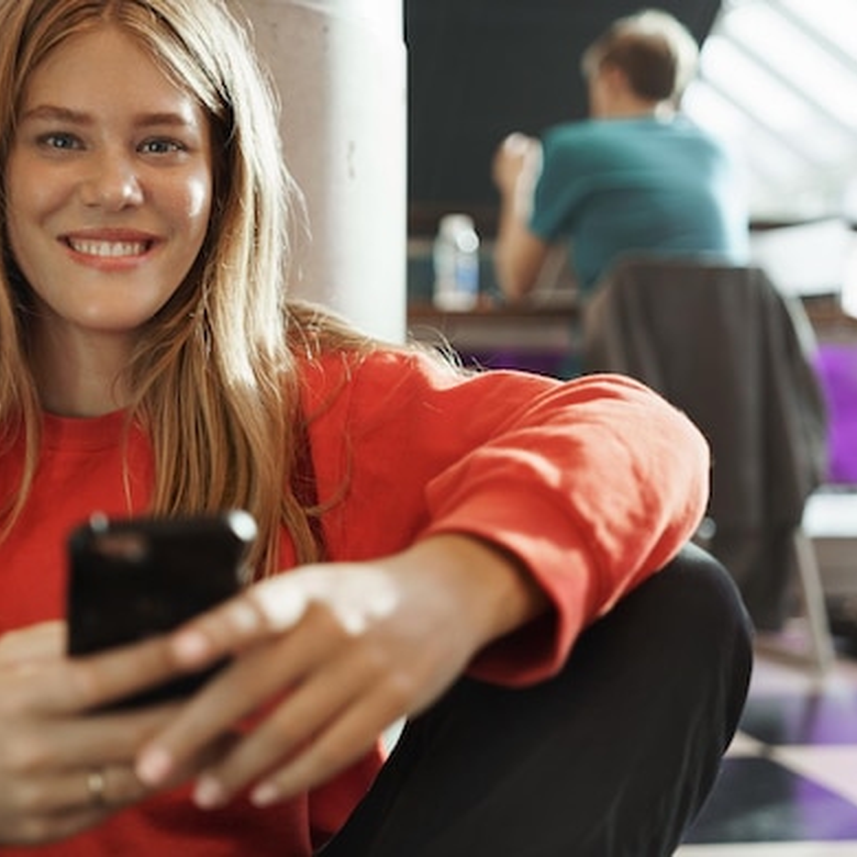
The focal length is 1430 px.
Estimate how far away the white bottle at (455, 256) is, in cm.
372.9
